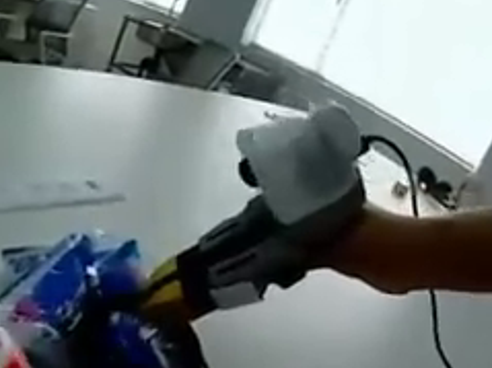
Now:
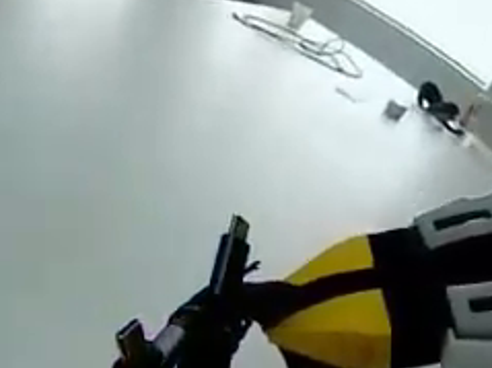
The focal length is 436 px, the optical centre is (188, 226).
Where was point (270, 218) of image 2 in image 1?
hidden
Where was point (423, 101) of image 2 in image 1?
[421, 183]
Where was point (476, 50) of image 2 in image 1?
[464, 137]
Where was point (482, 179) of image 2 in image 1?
hidden
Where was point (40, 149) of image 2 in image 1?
[181, 189]
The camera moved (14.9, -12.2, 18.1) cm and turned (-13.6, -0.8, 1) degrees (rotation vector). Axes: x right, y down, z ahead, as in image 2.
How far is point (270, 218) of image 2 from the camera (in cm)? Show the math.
In image 1: hidden, so can't triangulate
Depth ≈ 47.4 cm
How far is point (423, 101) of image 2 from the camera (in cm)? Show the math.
In image 1: (421, 183)
Lens distortion: too large to triangulate
Depth ≈ 125.6 cm
